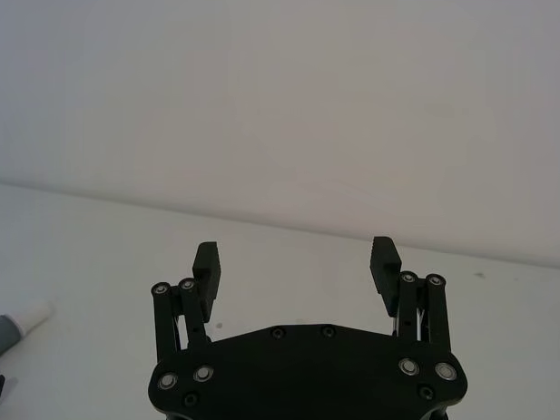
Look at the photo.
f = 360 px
Question: How far apart are pixel (324, 395) and pixel (284, 96) in real space, point to point? [centimetres] A rough figure will do.
Answer: 32

Question: Pixel (540, 145) or pixel (122, 396): which one is nearer the camera?
Answer: pixel (122, 396)

Question: How far is pixel (324, 395) from me, looking through this camera? [centimetres] A rough figure will do.
Answer: 10

Question: Measure pixel (525, 233) to pixel (93, 72), straight line. [centimetres] A rough figure will do.
Answer: 53

Question: Say the depth of pixel (525, 233). [centimetres] A rough figure will do.
Answer: 39

Question: closest to cam between pixel (471, 373) and pixel (284, 96)?
Answer: pixel (471, 373)

Question: Roughly how far is pixel (540, 145) from pixel (122, 396) in the actual scene? [centimetres] A rough figure will do.
Answer: 43

Question: Say the depth of pixel (93, 72). [centimetres] A rough figure will do.
Answer: 42

